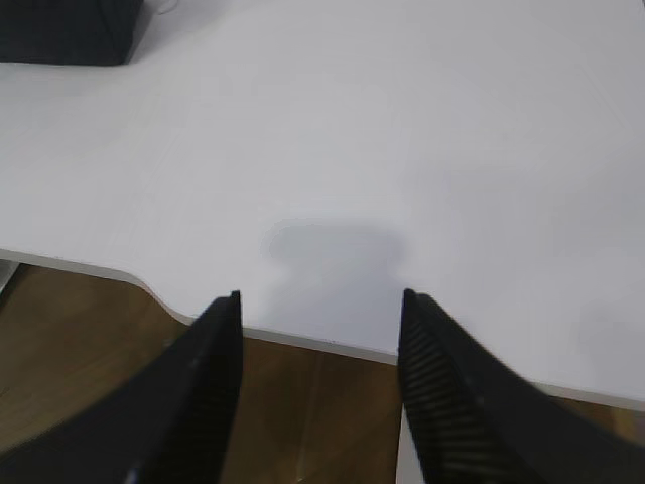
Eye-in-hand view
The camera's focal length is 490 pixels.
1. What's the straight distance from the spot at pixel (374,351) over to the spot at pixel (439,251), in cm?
9.3
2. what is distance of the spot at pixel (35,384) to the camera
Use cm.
111.4
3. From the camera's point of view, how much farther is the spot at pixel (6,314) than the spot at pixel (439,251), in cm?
84.4
